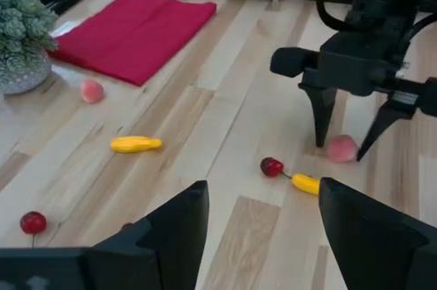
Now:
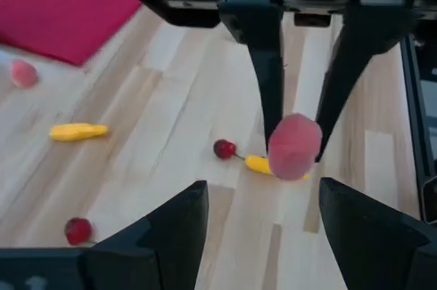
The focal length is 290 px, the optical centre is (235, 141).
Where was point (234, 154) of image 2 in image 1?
[280, 172]
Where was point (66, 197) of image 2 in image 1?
[122, 203]
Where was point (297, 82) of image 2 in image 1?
[346, 104]
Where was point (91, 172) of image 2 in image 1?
[145, 181]
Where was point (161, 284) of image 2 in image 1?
on the gripper
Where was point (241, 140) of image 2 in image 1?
[288, 160]
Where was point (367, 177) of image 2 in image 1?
[422, 204]
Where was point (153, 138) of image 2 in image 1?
[203, 153]
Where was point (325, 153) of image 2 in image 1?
[375, 176]
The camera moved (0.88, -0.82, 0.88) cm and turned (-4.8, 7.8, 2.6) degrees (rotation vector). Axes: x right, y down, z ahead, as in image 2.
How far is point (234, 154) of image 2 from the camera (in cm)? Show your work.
Match in image 1: (280, 172)
Lens distortion: small
With the camera's turn undone = (280, 172) rotated by (4.8, -7.8, -2.6) degrees = (241, 146)
Parallax in y = 146 − 154 = -8 px, too small to triangulate
Depth by eye ≈ 31.7 cm
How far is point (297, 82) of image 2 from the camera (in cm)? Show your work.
Match in image 1: (346, 104)
Lens distortion: small
With the camera's turn undone = (346, 104) rotated by (4.8, -7.8, -2.6) degrees = (302, 77)
Parallax in x = 302 − 297 = 5 px, too small to triangulate
Depth by eye ≈ 38.7 cm
